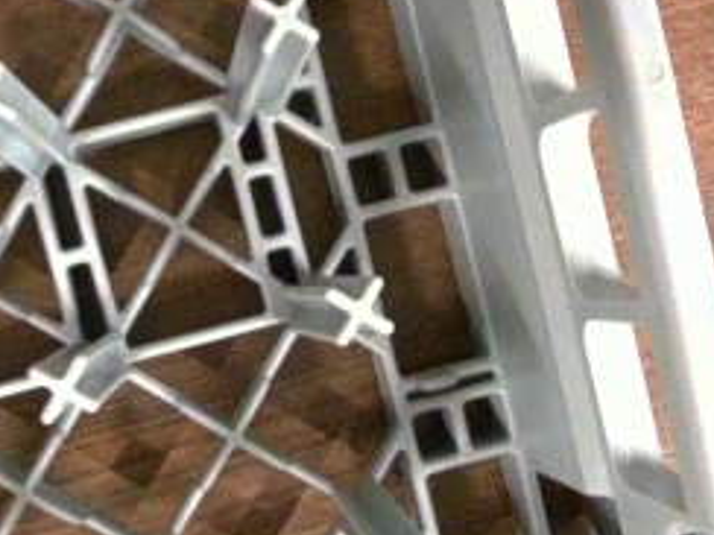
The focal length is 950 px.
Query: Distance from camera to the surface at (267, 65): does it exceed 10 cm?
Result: yes
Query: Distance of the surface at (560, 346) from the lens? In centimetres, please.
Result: 21.2 cm
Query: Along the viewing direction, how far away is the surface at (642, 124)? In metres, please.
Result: 0.166 m
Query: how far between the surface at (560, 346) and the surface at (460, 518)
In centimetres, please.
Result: 7.0 cm
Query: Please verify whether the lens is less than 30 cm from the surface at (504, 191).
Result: yes
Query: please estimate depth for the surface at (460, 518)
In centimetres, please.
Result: 25.8 cm
